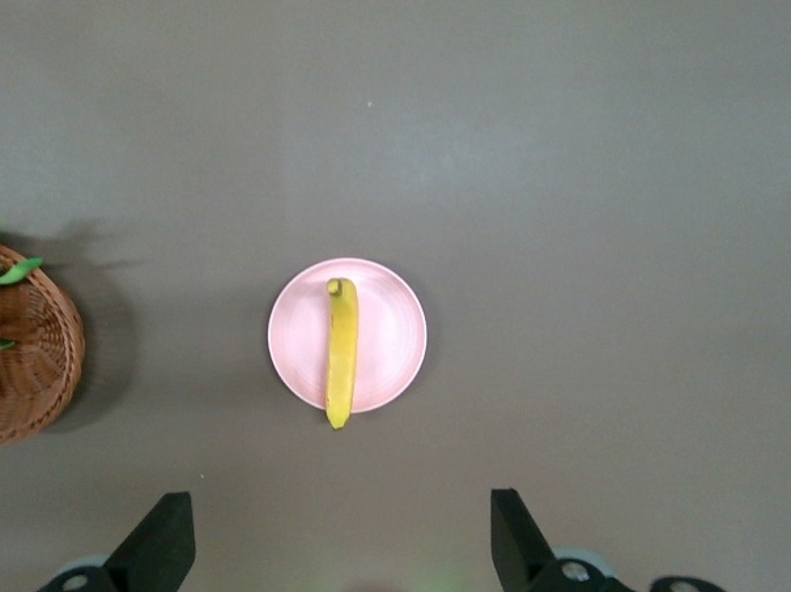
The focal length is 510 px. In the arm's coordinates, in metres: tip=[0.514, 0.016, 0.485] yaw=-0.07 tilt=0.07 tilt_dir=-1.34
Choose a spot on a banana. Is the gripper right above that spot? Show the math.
Banana: pixel (341, 288)
Where the gripper would land: (355, 298)
Offset right in the picture ~ -0.015 m
Offset up in the picture ~ 0.016 m
Picture right, in the arm's axes = (cos(yaw), sin(yaw)) = (cos(-0.07), sin(-0.07)) = (0.998, -0.070)
Picture up, in the arm's axes = (-sin(yaw), cos(yaw)) = (0.070, 0.998)
Move = offset right * picture right + offset up * picture up = -0.015 * (0.998, -0.070) + 0.016 * (0.070, 0.998) = (-0.014, 0.017) m
Target = tip + move = (0.514, 0.016) + (-0.014, 0.017) = (0.500, 0.033) m
Length of the move = sqrt((-0.014)**2 + 0.017**2) = 0.022 m
Lined up (within 0.02 m)? 0.022 >= 0.02, so no
